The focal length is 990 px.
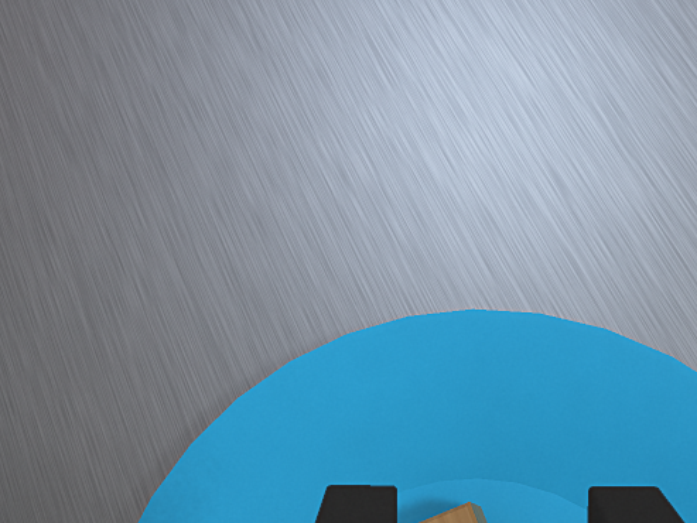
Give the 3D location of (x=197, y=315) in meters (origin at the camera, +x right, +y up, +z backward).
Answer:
(-0.054, -0.019, -0.357)

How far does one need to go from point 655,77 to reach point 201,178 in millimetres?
167

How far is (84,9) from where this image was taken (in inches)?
16.34

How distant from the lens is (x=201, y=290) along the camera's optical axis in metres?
0.359

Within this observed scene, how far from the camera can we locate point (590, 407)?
29.5 centimetres

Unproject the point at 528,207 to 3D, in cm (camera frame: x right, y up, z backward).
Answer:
(6.1, 1.8, -33.3)

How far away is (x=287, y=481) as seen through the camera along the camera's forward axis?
31.7cm

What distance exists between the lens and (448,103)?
1.159 ft

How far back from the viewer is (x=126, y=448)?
0.349 meters

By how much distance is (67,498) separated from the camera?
35.0 centimetres

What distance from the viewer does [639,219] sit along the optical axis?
1.052ft

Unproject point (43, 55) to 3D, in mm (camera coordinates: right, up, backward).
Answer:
(-125, 85, -414)

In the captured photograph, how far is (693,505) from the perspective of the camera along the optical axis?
0.280 m
